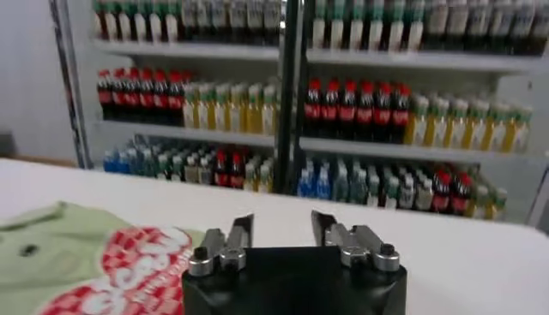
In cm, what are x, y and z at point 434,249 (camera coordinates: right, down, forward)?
(21.8, 12.3, 39.2)

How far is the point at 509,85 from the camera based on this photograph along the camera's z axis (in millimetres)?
1311

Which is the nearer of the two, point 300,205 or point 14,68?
point 300,205

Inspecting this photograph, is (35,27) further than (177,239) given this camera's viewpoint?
Yes

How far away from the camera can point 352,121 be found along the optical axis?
3.922 feet

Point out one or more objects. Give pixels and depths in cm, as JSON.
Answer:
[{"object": "T-shirt", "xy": [69, 247], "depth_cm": 32.3}]

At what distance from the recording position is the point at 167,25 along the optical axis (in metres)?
1.220

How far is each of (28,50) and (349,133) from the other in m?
2.322

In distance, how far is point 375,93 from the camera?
1182mm

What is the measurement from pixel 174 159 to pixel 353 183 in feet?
2.771

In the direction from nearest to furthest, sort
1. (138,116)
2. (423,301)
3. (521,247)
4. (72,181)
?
(423,301) < (521,247) < (72,181) < (138,116)

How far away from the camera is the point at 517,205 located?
1190 mm

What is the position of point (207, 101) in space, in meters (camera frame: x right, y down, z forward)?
(-0.317, -0.267, 1.276)

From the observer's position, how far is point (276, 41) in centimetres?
118.6

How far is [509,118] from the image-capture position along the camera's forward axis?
43.00 inches

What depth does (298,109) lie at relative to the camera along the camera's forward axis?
1.207 metres

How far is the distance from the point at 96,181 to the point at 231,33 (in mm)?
892

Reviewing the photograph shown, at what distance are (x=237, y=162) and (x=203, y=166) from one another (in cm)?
16.4
